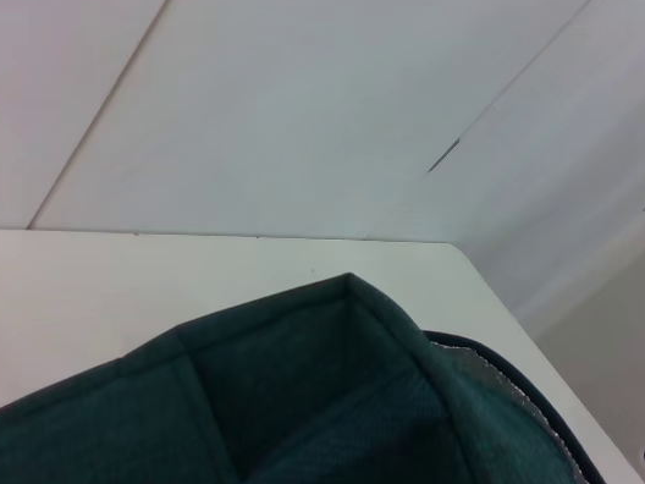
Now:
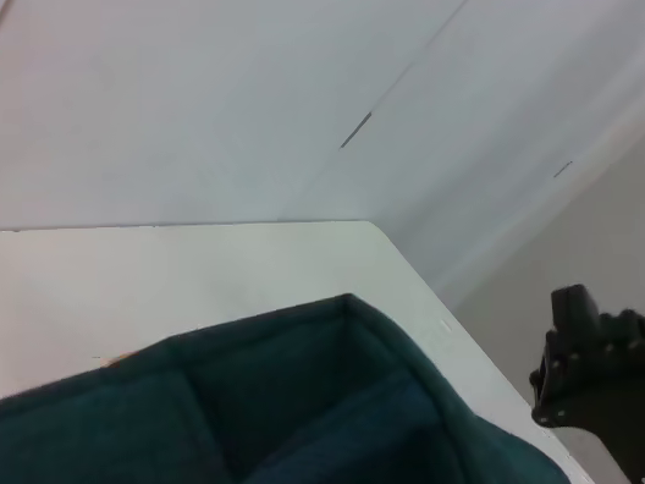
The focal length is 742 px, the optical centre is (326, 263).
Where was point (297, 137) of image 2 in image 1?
[388, 159]
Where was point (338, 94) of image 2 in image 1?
[430, 120]
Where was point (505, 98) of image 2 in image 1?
[593, 128]
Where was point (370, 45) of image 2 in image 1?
[462, 74]
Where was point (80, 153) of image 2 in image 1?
[196, 166]
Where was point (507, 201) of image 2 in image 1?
[593, 232]
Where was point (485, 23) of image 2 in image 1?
[575, 55]
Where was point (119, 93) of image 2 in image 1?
[234, 113]
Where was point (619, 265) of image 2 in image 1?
out of view
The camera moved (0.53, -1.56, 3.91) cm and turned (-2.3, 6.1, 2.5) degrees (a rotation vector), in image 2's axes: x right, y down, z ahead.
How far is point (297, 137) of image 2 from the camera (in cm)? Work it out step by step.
Same point in image 1: (388, 159)
Lens distortion: small
Corrected for the turn = (388, 159) rotated by (2.3, -6.1, -2.5) degrees = (304, 128)
Disparity in y = 128 − 137 = -9 px, too small to triangulate
Depth ≈ 63.9 cm
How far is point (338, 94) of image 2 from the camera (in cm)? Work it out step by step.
Same point in image 1: (430, 120)
Lens distortion: small
Corrected for the turn = (430, 120) rotated by (2.3, -6.1, -2.5) degrees = (344, 88)
Disparity in x = 344 − 338 = 6 px, too small to triangulate
Depth ≈ 62.2 cm
